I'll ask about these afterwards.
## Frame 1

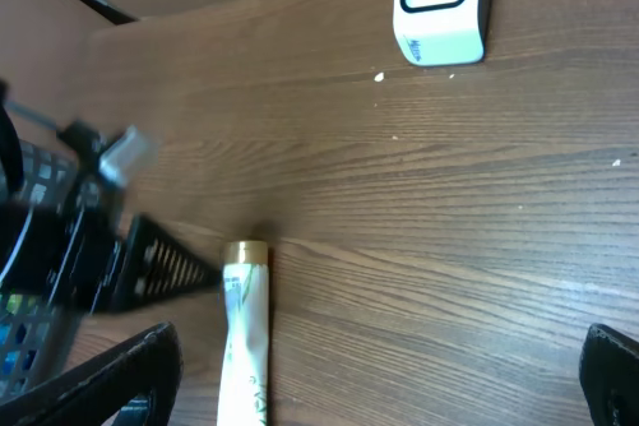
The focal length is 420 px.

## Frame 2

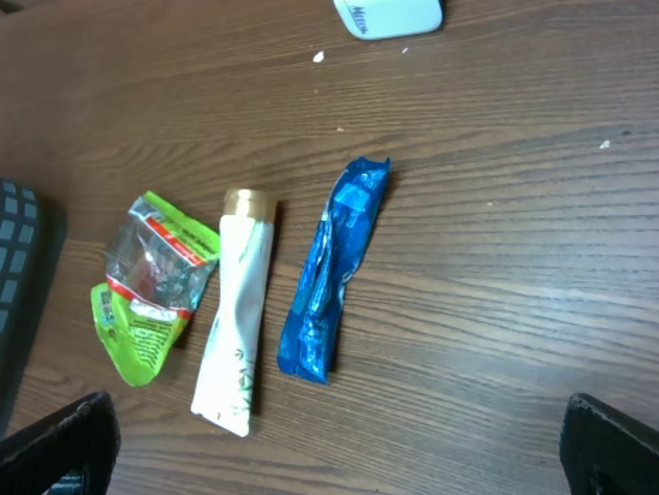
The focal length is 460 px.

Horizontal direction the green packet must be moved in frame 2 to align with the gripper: right.
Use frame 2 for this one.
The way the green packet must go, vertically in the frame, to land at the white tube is down.
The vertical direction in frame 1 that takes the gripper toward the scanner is up.
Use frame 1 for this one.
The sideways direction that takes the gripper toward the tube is left.
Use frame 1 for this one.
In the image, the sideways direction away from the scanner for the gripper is left.
